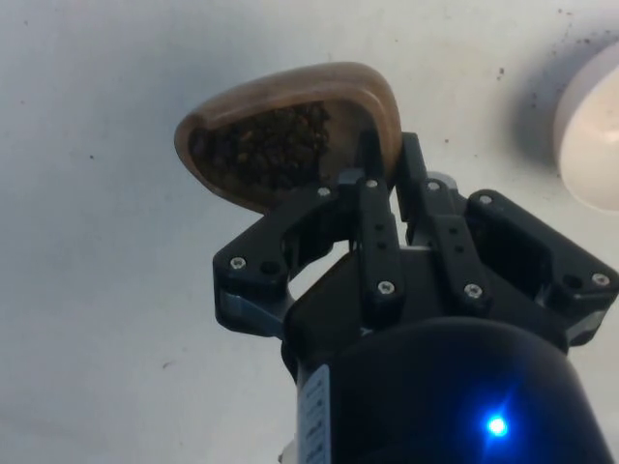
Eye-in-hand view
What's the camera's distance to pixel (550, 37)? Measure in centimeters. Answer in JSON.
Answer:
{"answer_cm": 36}
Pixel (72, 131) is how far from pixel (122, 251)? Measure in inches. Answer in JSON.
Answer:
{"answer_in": 4}
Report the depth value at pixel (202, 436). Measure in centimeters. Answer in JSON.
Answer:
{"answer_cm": 62}
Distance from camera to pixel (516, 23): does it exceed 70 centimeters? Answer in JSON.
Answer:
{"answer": false}
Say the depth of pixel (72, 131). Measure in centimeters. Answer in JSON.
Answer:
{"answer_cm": 39}
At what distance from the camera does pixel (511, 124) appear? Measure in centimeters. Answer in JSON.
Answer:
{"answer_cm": 40}
